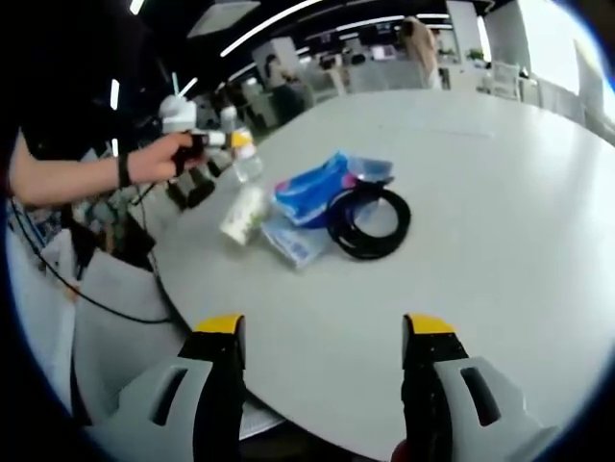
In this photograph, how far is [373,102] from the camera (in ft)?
2.248

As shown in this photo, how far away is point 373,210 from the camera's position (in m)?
0.266

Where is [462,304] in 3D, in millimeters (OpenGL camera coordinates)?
(136, -74, -144)

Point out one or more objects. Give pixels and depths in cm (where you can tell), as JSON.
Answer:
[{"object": "flat clear wrapper", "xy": [292, 240]}, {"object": "coiled black cable", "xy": [367, 220]}, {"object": "small pale bottle", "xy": [242, 214], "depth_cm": 27.8}, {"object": "blue packet", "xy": [312, 186], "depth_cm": 28.7}, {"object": "desk", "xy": [500, 222]}]

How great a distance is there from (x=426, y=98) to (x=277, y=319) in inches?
33.05

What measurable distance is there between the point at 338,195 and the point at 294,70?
379.2cm

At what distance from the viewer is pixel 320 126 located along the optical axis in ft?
2.006

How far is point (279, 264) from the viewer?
0.838ft

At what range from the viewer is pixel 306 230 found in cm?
27.4

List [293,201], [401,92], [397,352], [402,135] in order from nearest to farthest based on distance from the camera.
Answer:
[397,352] < [293,201] < [402,135] < [401,92]

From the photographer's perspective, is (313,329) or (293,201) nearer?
(313,329)

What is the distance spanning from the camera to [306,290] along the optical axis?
21.7 cm

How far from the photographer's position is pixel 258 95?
3430 millimetres

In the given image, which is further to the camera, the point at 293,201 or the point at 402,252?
the point at 293,201

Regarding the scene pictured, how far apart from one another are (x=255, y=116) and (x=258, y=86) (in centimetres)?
70.9

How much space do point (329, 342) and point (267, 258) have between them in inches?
5.65

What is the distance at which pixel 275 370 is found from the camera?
0.520 ft

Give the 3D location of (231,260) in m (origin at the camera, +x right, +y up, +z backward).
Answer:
(-0.131, -0.053, -0.289)
